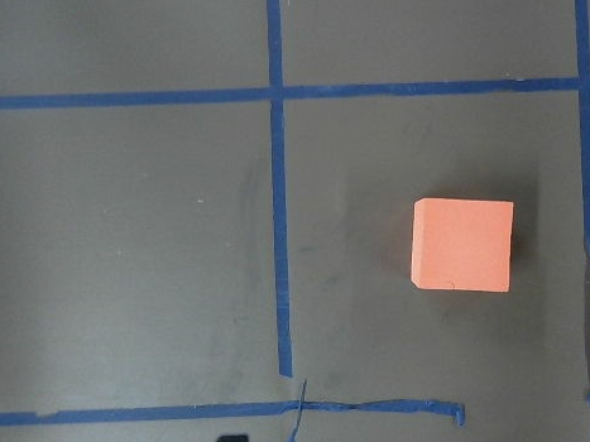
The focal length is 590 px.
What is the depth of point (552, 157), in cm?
44.8
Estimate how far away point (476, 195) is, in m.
0.447
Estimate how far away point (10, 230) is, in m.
0.441
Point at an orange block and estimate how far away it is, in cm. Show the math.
Position in the image: (461, 238)
Endpoints: (460, 290), (464, 200)
Apparent size = sqrt((464 - 460)^2 + (290 - 200)^2) = 90 px
True size: about 5.9 cm
Depth = focal length * true size / apparent size = 590 * 5.9 / 90 = 38.7 cm
